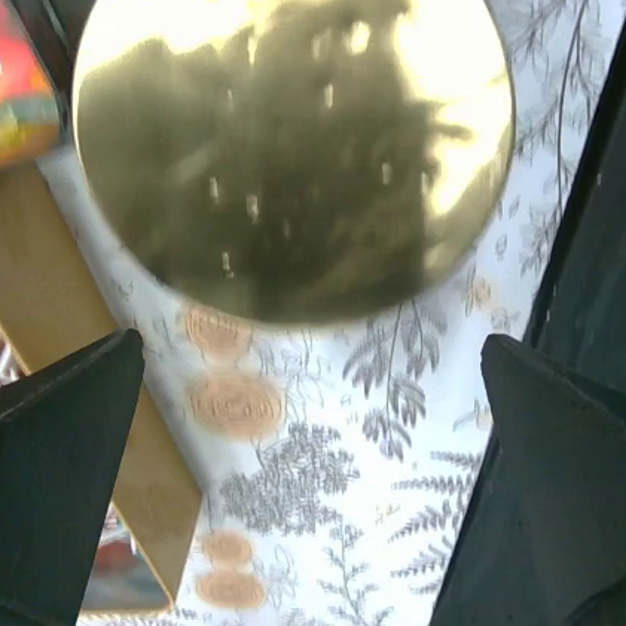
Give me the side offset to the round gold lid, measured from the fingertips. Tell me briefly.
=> 3 millimetres to the left.
